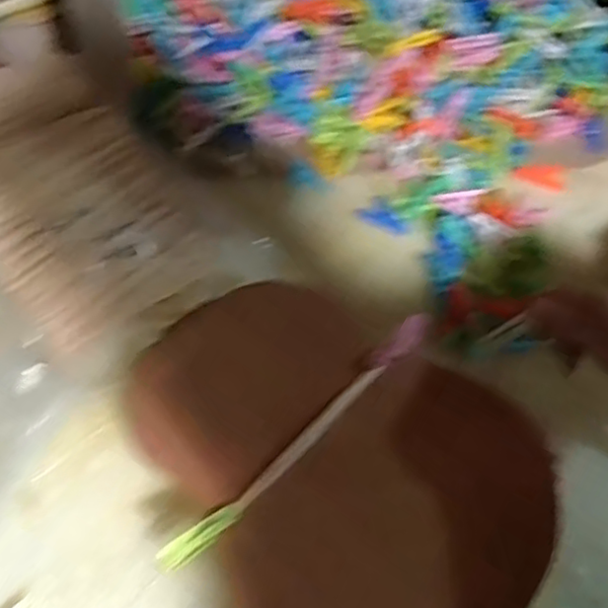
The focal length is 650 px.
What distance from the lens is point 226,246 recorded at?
25.01 inches

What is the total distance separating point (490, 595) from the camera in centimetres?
42.2

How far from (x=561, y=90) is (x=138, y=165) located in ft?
1.63

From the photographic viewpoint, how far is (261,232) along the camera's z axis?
2.129ft

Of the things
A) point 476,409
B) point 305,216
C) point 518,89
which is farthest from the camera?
point 518,89

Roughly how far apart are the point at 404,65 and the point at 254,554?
556 millimetres

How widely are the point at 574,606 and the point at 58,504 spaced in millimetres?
407

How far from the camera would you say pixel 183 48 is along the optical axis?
29.16 inches

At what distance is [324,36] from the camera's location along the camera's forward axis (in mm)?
765

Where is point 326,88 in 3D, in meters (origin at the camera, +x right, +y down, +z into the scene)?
(0.026, -0.255, 0.765)

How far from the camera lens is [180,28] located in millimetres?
735

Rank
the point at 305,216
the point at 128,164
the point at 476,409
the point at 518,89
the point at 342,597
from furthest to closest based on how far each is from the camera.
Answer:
1. the point at 518,89
2. the point at 305,216
3. the point at 128,164
4. the point at 476,409
5. the point at 342,597

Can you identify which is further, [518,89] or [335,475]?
[518,89]

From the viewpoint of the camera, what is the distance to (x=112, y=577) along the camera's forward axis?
19.26 inches

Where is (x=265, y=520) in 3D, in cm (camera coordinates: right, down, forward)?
(-2.6, 14.7, 43.9)

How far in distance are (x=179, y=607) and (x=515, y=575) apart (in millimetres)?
240

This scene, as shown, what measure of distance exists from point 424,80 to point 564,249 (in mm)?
252

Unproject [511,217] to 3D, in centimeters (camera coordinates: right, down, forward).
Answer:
(22.1, -9.2, 68.7)

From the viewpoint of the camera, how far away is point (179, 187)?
63.7 cm

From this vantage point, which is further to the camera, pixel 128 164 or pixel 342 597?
pixel 128 164

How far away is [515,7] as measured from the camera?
751 millimetres

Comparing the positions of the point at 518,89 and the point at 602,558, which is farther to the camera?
the point at 518,89
